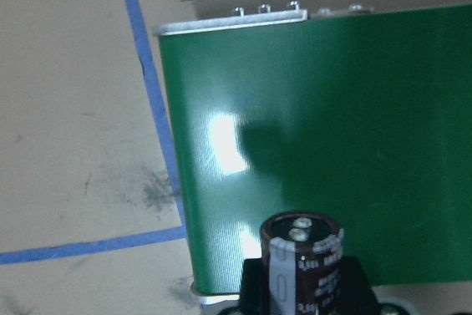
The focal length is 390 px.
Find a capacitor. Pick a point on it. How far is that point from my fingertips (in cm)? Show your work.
Where the fingertips would meet: at (299, 281), depth ≈ 16.0 cm
Capacitor: at (301, 241), depth ≈ 12.6 cm
Ahead = object depth − fingertip depth = 12.6 − 16.0 = -3.4 cm
Right of the fingertips ≈ -0.2 cm
Down from the fingertips ≈ -2.5 cm
Total distance = √(ahead² + right² + down²) = √((-3.4)² + (-0.2)² + (-2.5)²) = 4.2 cm
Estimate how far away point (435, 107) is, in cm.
19.7
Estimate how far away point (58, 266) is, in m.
0.32
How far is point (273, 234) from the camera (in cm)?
13.3
